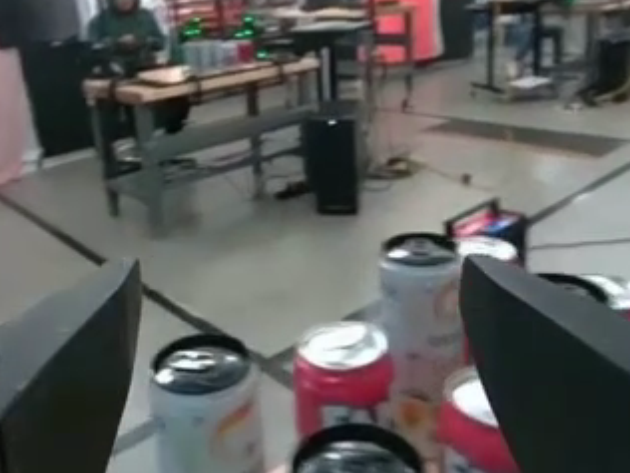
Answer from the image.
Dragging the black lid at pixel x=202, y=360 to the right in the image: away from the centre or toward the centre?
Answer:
Toward the centre
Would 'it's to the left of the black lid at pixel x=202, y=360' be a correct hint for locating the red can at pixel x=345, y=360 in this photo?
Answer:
No
